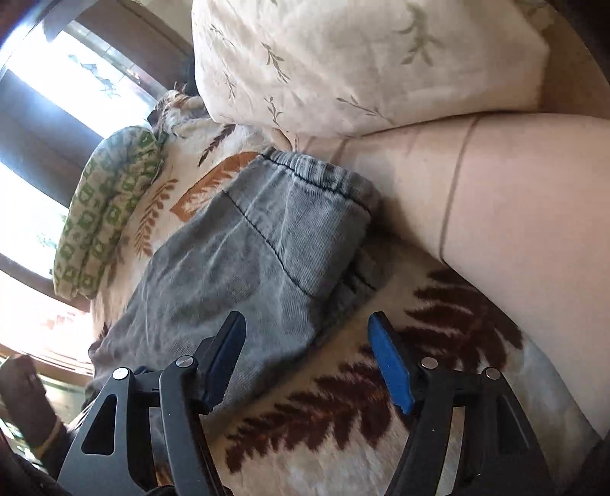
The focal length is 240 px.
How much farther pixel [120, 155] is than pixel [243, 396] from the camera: 242 mm.
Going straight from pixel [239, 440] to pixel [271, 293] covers 114 mm.
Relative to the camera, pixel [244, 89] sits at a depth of 134 mm.
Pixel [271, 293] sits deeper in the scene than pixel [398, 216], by 25 mm.
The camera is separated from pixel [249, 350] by 132 mm.
